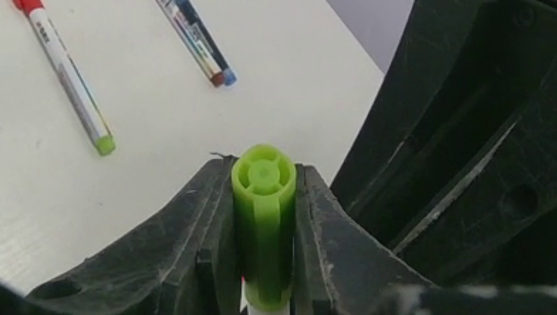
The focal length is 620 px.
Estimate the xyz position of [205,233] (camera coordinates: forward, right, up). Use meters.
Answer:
(0.098, -0.011, -0.012)

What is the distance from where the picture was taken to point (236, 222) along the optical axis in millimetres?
122

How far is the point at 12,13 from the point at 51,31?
2.5 cm

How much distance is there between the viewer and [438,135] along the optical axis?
0.591 feet

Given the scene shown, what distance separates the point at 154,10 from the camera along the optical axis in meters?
0.467

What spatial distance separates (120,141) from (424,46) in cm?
23.8

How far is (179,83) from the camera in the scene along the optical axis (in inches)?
17.42

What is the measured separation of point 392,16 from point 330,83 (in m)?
0.167

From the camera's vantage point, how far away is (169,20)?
0.474 metres

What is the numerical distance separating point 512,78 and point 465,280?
5.9cm

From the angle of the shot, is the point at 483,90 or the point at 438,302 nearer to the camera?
the point at 438,302

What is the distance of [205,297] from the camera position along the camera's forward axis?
0.289ft

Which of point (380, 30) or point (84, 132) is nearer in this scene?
point (84, 132)

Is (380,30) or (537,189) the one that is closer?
(537,189)

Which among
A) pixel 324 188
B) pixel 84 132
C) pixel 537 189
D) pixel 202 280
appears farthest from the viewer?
pixel 84 132

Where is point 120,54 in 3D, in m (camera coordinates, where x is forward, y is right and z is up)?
(0.413, -0.106, 0.070)

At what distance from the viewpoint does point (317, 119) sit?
21.99 inches

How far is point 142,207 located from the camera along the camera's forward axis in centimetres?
35.6

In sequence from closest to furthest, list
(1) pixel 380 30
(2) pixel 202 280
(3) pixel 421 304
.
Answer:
1. (3) pixel 421 304
2. (2) pixel 202 280
3. (1) pixel 380 30

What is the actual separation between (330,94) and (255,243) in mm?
494

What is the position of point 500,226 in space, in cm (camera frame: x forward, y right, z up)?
(15.7, 5.6, -1.7)

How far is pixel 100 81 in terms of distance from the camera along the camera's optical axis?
15.20 inches

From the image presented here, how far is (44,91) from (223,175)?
256 mm
